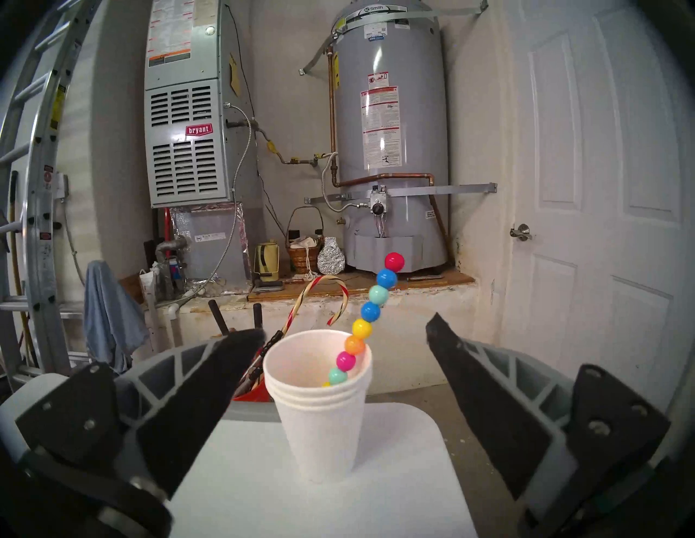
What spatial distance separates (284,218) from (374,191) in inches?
31.81

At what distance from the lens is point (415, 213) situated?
1.290 m

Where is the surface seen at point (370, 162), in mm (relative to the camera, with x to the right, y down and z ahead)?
(133, -500, 1286)

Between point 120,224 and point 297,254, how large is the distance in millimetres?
914

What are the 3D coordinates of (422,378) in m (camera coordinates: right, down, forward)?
(0.435, 0.634, 1.398)

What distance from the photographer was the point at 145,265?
135.8cm

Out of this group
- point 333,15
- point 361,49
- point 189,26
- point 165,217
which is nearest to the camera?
point 189,26

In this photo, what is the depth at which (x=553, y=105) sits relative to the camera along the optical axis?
77.5cm

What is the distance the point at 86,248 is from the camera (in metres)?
1.022

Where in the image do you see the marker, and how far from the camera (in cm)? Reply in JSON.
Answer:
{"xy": [370, 314], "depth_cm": 22.8}

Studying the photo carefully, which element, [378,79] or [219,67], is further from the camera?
[378,79]

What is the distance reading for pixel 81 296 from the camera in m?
1.041

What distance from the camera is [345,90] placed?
4.249ft

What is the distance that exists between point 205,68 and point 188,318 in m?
1.080

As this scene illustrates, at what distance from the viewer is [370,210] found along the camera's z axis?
1.240m

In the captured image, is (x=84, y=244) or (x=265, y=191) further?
(x=265, y=191)

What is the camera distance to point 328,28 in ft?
5.249

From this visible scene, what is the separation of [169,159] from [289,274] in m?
0.808
